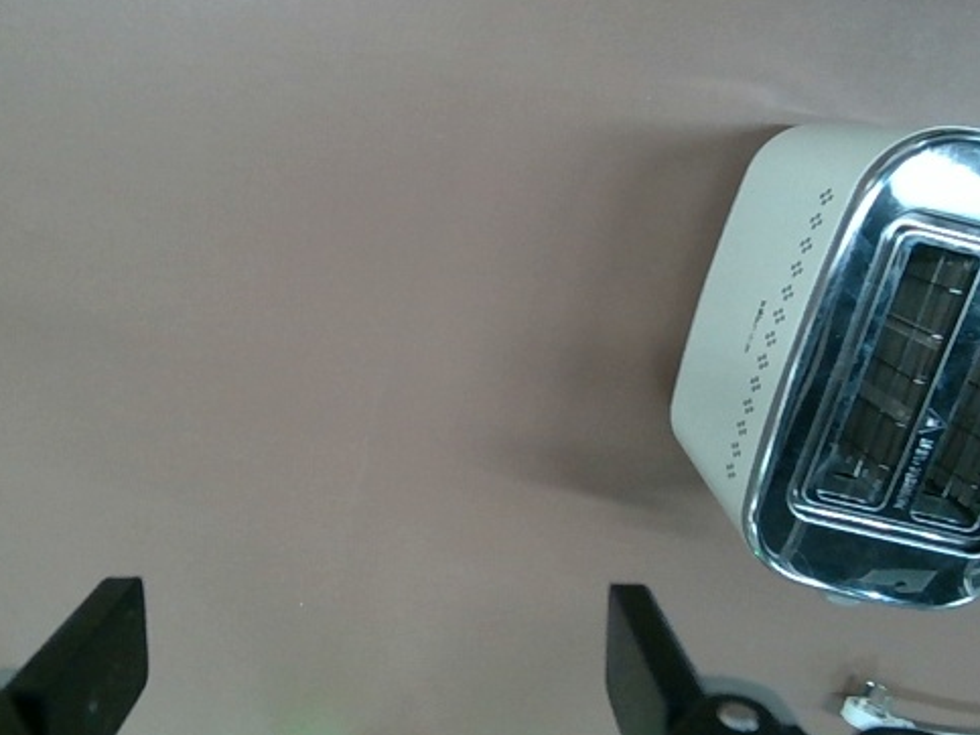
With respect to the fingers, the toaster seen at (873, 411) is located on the right.
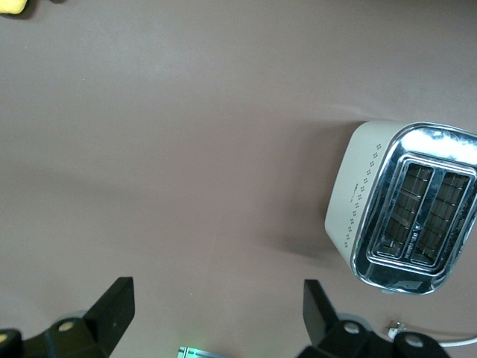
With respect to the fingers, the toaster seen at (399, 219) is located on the right.
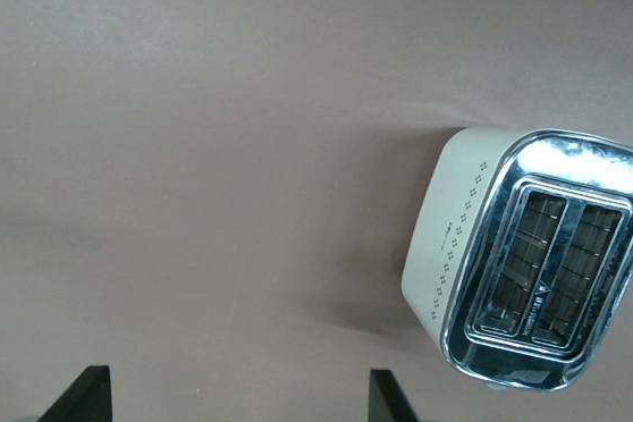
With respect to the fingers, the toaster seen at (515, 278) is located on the right.
